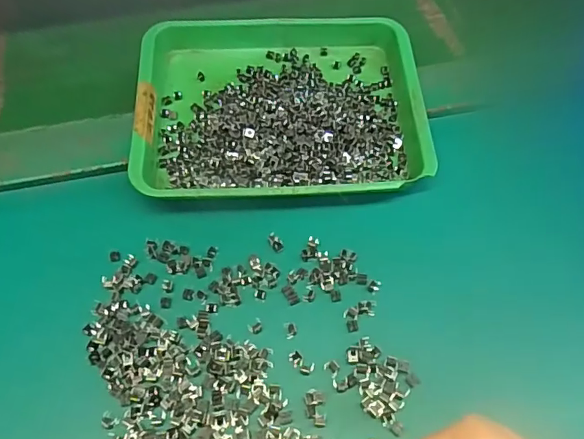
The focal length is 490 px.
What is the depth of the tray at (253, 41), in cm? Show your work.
Edges: (133, 111), (425, 107)
Physical span ~ 22.8 cm
Apparent span = sqrt((425 - 133)**2 + (111 - 107)**2) = 292 px
Distance from the camera = focal length * physical span / apparent span = 490 * 22.8 / 292 = 38.3 cm
